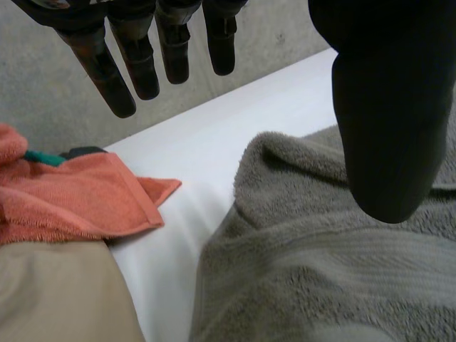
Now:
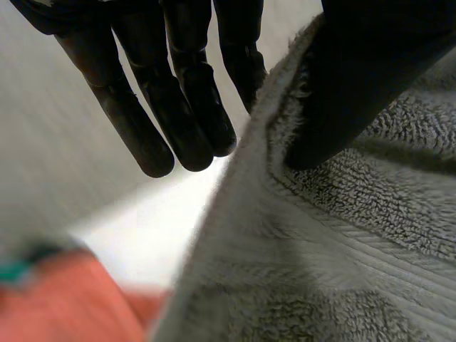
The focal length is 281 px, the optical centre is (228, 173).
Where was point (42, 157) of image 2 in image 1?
[70, 73]
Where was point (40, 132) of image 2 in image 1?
[69, 50]
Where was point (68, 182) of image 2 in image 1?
[92, 100]
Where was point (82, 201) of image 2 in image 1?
[103, 119]
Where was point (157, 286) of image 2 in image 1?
[162, 176]
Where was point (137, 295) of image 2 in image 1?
[146, 177]
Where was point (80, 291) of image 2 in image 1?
[100, 171]
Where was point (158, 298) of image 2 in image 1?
[162, 180]
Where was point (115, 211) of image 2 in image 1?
[131, 133]
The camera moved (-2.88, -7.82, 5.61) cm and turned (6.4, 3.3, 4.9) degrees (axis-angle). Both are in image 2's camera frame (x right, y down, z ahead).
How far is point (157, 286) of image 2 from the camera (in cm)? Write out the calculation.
Same point in image 1: (162, 176)
Lens distortion: small
Corrected for the turn = (162, 176) rotated by (-6.4, -3.3, -4.9) degrees = (146, 214)
Disparity in y = 214 - 286 = -72 px
Pixels from centre = 214 - 173 = 41 px
Depth = (focal length · move down - pixels from centre · move ahead) / disparity = (281 · (-7.82) - 41 · 5.61) / (-72) = (-2197.42 - 230.01) / (-72) = -2427.43 / (-72) = 33.7 cm
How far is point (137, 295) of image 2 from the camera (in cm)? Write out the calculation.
Same point in image 1: (146, 177)
Lens distortion: small
Corrected for the turn = (146, 177) rotated by (-6.4, -3.3, -4.9) degrees = (129, 217)
Disparity in y = 217 - 295 = -78 px
Pixels from centre = 217 - 173 = 44 px
Depth = (focal length · move down - pixels from centre · move ahead) / disparity = (281 · (-7.82) - 44 · 5.61) / (-78) = (-2197.42 - 246.84) / (-78) = -2444.26 / (-78) = 31.3 cm
